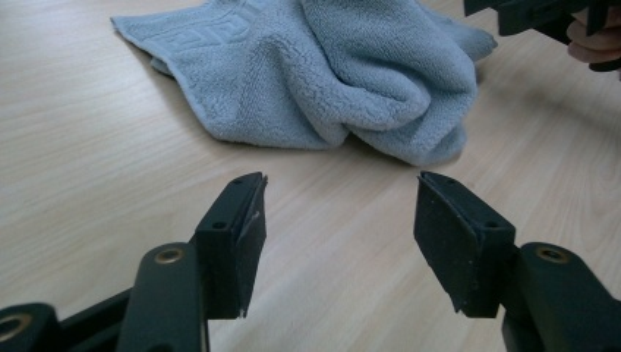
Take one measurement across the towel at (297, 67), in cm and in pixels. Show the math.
True size ≈ 24.9 cm
Edges: (140, 48), (476, 90)
Size in pixels = sqrt((476 - 140)^2 + (90 - 48)^2) = 339 px
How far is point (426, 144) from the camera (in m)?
0.20
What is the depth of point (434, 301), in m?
0.17
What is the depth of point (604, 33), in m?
0.26
